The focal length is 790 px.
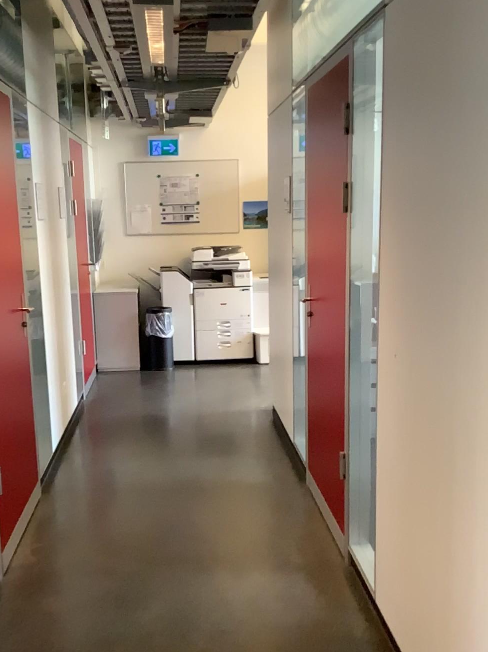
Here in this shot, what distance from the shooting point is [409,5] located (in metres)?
2.34

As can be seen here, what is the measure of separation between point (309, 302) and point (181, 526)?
1264 millimetres

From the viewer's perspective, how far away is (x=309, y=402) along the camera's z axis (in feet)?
13.2

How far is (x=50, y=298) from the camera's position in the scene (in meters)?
4.87

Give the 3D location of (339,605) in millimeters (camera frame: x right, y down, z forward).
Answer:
(370, 1087, 3065)

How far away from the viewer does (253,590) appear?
3192 mm

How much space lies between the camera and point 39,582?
10.7 ft

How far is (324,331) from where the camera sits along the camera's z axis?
3.77m

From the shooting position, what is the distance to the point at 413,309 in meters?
2.38

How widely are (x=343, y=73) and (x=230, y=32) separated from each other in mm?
549

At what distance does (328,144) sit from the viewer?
3.51 metres

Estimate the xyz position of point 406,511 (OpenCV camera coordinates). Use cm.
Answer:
(51, 58, 250)

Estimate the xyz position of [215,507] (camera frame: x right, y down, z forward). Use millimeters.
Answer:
(-148, 946, 4088)

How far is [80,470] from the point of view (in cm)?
471
